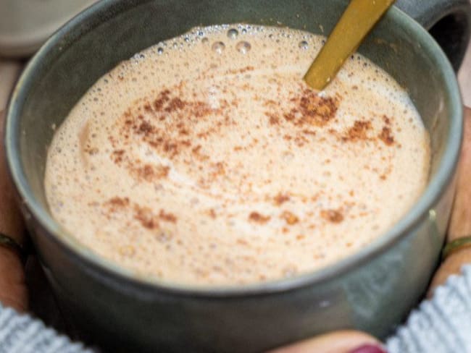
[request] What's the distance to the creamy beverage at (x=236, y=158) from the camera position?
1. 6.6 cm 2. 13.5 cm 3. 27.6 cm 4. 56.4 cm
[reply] 3.
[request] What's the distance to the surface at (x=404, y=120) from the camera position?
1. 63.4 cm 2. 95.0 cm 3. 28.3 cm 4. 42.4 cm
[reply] 3.
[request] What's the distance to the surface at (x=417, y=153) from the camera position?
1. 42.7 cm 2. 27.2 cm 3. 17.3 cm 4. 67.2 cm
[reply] 2.
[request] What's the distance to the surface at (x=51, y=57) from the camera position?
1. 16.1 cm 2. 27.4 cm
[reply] 2.
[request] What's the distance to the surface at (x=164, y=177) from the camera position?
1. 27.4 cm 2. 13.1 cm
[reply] 1.
